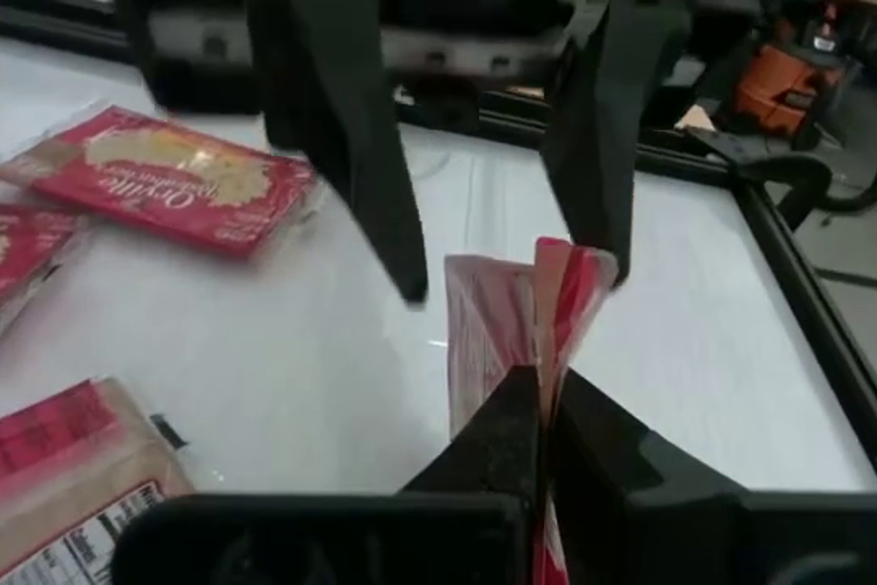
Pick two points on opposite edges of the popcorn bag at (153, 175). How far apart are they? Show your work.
True size ~ 15.9 cm
Edges: (39, 142), (296, 217)
Size in the image = sqrt((296 - 39)**2 + (217 - 142)**2) = 268 px
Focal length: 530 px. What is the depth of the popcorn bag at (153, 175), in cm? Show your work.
Depth = focal length * true size / size in the image = 530 * 15.9 / 268 = 31.4 cm
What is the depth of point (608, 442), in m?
0.070
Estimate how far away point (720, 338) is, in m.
0.353
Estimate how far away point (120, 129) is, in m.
0.344
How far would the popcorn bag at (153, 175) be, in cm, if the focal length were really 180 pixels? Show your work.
Depth = focal length * true size / size in the image = 180 * 15.9 / 268 = 10.7 cm
